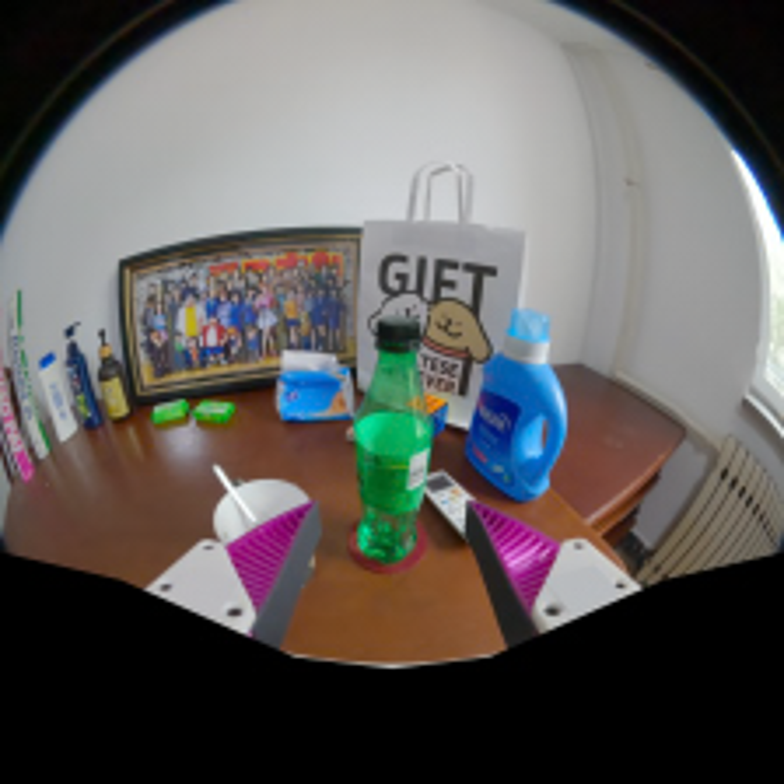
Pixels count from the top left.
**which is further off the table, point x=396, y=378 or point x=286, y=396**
Point x=396, y=378

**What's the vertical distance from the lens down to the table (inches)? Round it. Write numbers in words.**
Twelve inches

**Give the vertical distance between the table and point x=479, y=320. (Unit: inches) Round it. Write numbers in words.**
Eight inches

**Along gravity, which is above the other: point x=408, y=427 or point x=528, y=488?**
Point x=408, y=427

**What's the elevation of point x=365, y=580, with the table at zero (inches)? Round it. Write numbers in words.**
Zero inches

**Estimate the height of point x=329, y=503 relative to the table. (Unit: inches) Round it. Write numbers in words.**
Zero inches

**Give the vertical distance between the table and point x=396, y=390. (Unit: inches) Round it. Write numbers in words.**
Eight inches

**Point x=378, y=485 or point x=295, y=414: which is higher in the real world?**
Point x=378, y=485

